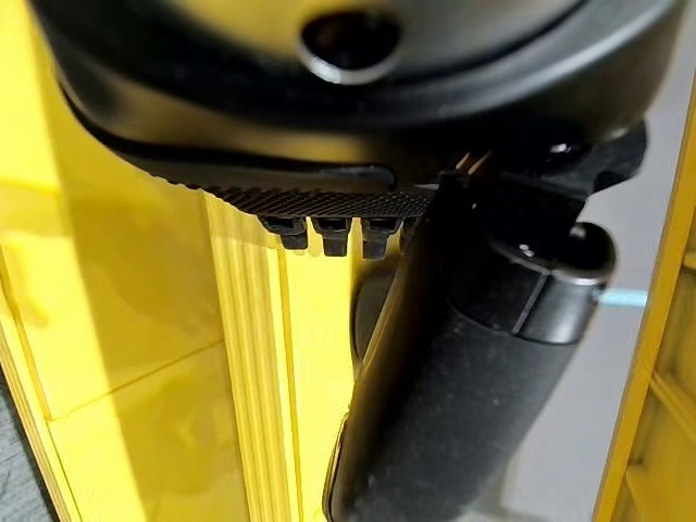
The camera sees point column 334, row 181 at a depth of 6.2 cm.
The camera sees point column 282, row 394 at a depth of 23.2 cm.
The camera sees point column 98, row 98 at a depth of 4.9 cm.
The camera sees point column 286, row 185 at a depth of 6.6 cm.
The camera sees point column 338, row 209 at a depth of 8.8 cm.
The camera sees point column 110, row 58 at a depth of 4.4 cm.
